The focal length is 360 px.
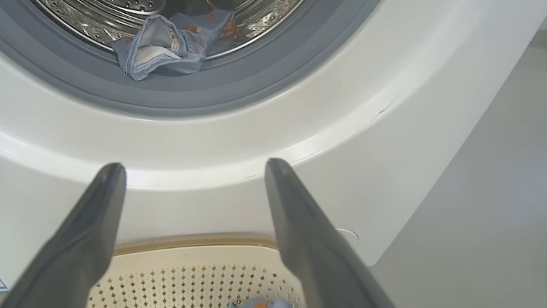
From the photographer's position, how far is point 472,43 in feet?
0.948

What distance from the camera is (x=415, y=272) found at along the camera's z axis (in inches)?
22.52

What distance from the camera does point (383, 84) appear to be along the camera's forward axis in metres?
0.311

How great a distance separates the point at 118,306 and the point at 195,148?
233 mm

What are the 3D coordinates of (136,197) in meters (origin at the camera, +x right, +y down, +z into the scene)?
(-0.130, 0.043, 0.333)

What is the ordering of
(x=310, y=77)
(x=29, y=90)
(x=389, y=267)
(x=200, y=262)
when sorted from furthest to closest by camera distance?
(x=389, y=267) → (x=200, y=262) → (x=310, y=77) → (x=29, y=90)

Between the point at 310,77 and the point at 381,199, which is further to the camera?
the point at 381,199

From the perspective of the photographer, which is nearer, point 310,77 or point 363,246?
point 310,77

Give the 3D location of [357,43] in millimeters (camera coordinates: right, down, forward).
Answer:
(64, -86, 285)

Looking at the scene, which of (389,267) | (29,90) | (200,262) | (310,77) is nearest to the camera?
(29,90)

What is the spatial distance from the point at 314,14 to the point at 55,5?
21.7cm

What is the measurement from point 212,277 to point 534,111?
2.844 ft

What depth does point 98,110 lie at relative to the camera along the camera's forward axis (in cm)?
27.0

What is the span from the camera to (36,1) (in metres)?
0.248

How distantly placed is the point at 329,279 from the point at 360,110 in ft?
0.862

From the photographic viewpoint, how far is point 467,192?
70.4 cm

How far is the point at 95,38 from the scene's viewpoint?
0.284 meters

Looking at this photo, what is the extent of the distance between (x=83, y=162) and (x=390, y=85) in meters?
0.271

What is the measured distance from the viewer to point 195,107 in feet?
0.955

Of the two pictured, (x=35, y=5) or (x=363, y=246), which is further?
(x=363, y=246)

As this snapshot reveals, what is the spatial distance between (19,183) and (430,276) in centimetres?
54.0

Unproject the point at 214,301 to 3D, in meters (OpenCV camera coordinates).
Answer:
(-0.075, 0.182, 0.463)

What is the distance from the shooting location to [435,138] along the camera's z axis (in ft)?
1.195
